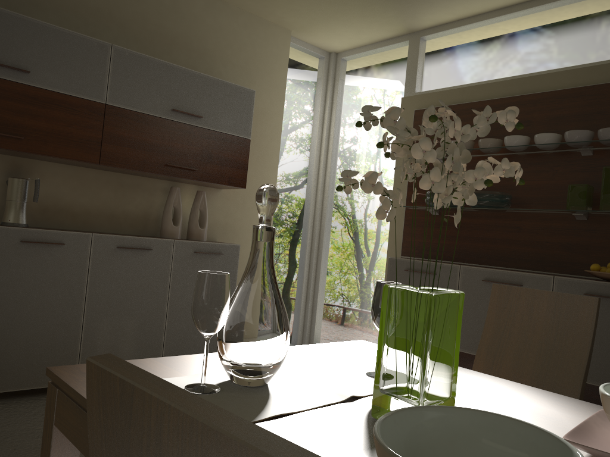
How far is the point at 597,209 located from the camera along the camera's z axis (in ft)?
10.7

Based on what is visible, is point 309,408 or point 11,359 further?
point 11,359

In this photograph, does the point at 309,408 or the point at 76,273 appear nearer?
the point at 309,408

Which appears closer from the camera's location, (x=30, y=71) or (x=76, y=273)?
(x=30, y=71)

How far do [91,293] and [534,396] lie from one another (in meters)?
2.87

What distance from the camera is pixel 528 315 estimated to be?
178cm

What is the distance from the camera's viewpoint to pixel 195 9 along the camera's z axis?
164 inches

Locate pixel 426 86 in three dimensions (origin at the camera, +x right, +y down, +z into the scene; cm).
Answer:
(103, -120, 448)

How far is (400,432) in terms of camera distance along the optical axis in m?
0.69

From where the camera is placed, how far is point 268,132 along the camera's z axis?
471 cm

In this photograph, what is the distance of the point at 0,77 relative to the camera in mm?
2990

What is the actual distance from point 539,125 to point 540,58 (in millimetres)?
560

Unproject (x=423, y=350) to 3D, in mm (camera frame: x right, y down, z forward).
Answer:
(204, 212, 913)

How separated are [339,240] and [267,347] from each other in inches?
159

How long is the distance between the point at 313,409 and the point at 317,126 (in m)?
4.47

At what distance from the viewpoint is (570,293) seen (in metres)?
3.00

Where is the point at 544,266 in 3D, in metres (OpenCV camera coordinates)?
(1.57, 0.25, 3.47)

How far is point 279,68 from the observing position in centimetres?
475

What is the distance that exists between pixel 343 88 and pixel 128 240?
107 inches

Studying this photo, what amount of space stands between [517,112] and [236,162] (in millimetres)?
3304

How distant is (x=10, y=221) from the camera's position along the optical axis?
3.16 meters

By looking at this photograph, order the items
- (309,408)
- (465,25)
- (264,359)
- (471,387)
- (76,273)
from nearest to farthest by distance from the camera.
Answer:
(309,408)
(264,359)
(471,387)
(76,273)
(465,25)

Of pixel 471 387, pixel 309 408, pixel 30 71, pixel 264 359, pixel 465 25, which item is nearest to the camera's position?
pixel 309 408
